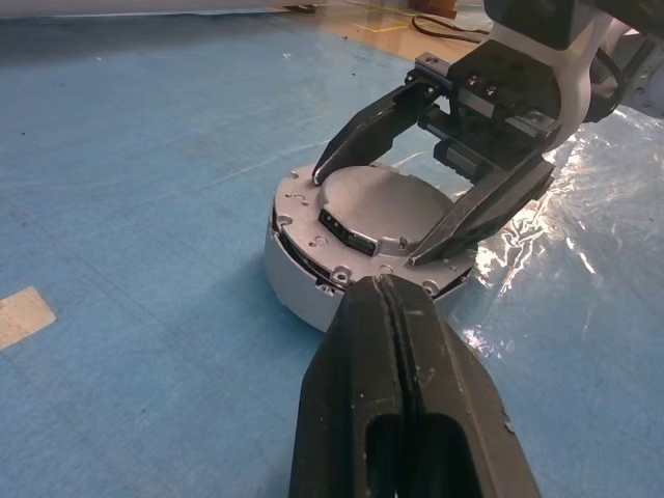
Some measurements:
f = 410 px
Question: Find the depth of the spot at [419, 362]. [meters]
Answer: 0.064

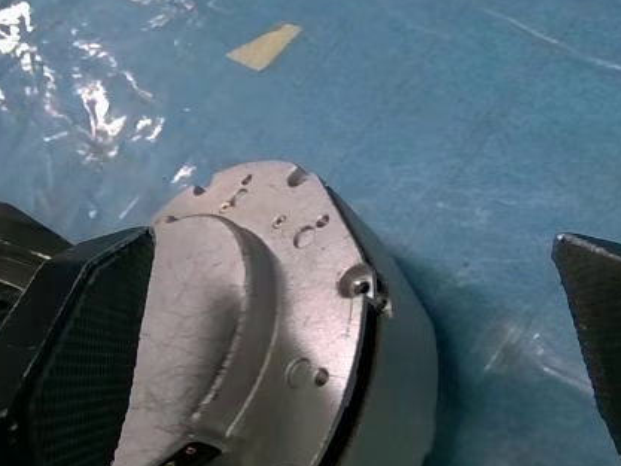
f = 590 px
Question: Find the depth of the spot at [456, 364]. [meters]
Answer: 0.136

